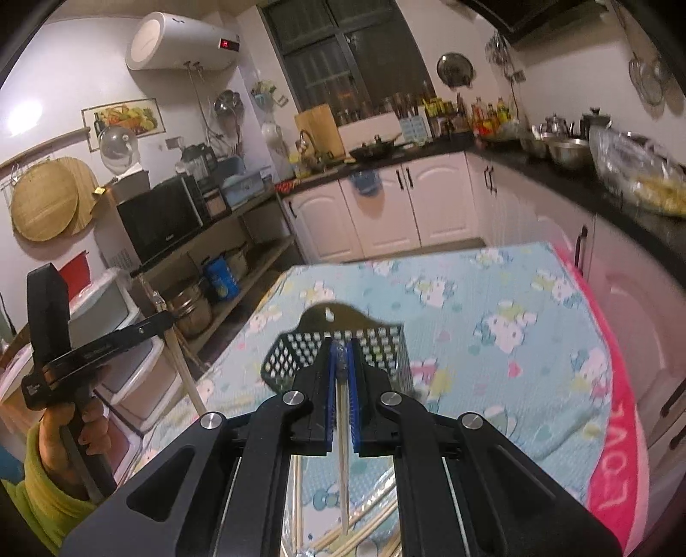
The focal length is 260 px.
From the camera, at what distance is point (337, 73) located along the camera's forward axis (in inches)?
69.16

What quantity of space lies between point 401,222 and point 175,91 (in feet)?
6.105

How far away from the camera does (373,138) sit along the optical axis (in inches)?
73.51

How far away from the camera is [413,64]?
1.494 metres

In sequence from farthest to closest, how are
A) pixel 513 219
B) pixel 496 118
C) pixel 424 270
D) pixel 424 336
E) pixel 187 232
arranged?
pixel 496 118
pixel 187 232
pixel 513 219
pixel 424 270
pixel 424 336

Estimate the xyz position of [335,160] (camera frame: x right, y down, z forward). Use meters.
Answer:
(-0.049, -0.991, 1.997)

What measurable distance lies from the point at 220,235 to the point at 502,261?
1.662 metres

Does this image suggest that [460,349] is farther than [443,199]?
No

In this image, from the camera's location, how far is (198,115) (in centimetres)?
142.2

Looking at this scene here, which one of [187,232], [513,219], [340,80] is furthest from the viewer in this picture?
[340,80]

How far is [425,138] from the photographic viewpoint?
5.701 feet

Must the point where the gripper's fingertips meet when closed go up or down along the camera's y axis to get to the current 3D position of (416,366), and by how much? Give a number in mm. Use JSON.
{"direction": "down", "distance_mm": 94}

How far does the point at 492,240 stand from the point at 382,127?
123.7 cm

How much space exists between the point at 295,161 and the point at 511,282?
1990 mm

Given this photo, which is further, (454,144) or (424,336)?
(454,144)

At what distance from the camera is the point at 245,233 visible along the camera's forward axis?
1.886 metres

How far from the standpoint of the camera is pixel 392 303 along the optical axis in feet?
1.759

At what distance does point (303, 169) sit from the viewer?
2032 millimetres

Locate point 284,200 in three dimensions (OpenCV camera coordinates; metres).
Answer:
(-0.393, -0.564, 1.729)

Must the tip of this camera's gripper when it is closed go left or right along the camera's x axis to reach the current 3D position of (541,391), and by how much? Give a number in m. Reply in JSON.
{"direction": "right", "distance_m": 0.262}

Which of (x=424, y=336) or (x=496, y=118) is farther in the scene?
(x=496, y=118)

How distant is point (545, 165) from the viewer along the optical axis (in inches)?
19.80

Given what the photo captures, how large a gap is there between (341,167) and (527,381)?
1755 mm

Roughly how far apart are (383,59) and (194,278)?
2122 mm

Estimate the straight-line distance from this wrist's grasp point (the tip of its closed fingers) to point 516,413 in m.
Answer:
0.269

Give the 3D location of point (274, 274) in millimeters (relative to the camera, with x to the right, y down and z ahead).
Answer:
(-419, -45, 1618)

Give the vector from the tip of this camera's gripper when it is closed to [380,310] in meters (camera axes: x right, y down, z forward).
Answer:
(0.078, 0.022, 0.401)
